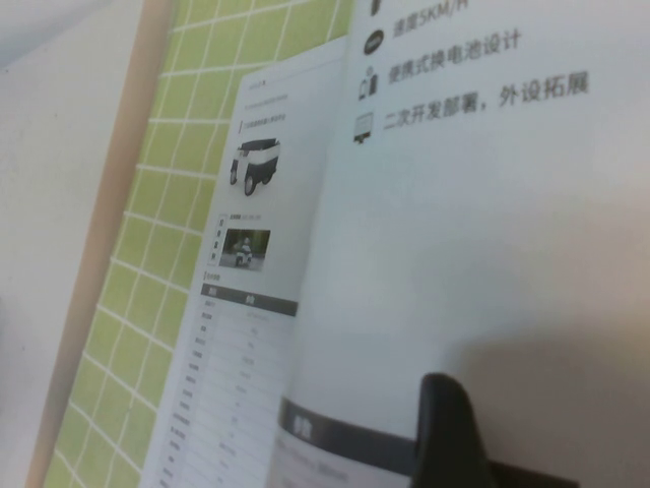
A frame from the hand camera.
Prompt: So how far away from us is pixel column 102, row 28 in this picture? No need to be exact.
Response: Depth: 58 centimetres.

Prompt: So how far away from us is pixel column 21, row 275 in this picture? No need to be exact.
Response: Depth: 62 centimetres.

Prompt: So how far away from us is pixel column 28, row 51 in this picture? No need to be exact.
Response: Depth: 74 centimetres.

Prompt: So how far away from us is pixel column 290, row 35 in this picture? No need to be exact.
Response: Depth: 35 centimetres.

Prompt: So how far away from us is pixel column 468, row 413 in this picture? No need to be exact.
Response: Depth: 10 centimetres.

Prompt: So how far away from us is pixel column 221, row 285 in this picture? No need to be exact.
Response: Depth: 36 centimetres.

